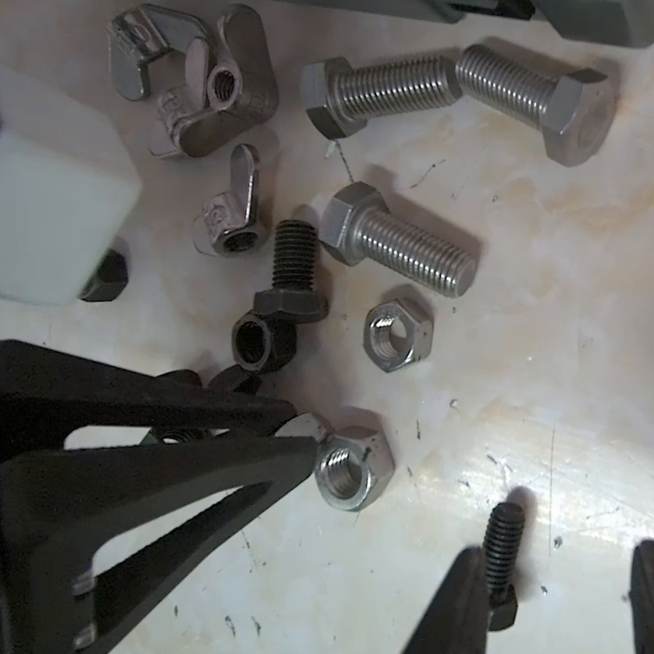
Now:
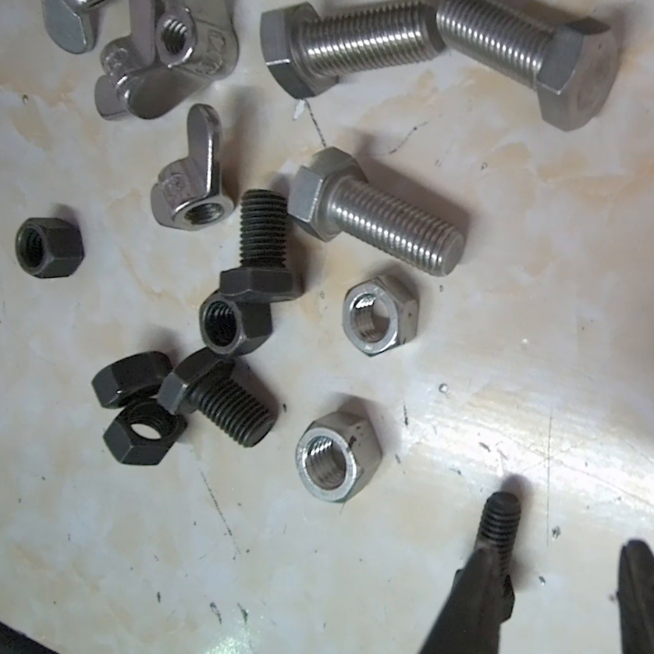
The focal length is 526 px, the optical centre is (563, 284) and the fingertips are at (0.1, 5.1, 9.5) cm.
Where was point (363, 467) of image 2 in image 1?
[376, 478]
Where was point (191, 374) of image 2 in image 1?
[220, 391]
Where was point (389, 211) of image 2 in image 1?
[409, 238]
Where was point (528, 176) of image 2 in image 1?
[534, 208]
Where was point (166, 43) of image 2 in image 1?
[216, 91]
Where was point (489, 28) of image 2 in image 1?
[501, 78]
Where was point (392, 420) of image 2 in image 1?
[406, 434]
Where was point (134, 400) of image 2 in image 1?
[165, 417]
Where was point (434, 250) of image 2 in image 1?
[448, 273]
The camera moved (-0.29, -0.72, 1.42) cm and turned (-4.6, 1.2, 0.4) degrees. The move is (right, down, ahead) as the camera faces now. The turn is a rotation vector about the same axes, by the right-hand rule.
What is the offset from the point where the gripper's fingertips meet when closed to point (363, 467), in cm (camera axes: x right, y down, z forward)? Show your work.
In image 1: (376, 478)
Lens distortion: small
Without the rotation = (376, 478) rotated by (4.6, -1.2, -0.4) degrees = (370, 434)
Shift in y = 434 - 467 = -33 px
Pixels from centre = 434 - 284 = 150 px
Depth = (focal length * move down - pixels from centre * move ahead) / shift = (526 * (-0.72) - 150 * 1.42) / (-33) = (-378.72 - 213) / (-33) = -591.72 / (-33) = 17.9 cm
Right of the camera ~ -6.8 cm
Down from the camera ~ 5.8 cm
Offset = (right, down, depth) - fingertips = (-6.8, 5.8, 17.9) - (0.1, 5.1, 9.5) = (-6.9, 0.7, 8.4) cm
Would closing now pinch that exact spot? no
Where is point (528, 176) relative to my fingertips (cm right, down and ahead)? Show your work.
In image 1: (534, 208)
Lens distortion: small, but non-square pixels can throw off triangulation
Depth by eye ~ 15.9 cm
Right of the camera ~ -1.0 cm
Down from the camera ~ -3.0 cm
Offset = (right, down, depth) - fingertips = (-1.0, -3.0, 15.9) - (0.1, 5.1, 9.5) = (-1.1, -8.1, 6.4) cm
Would closing now pinch that exact spot? no
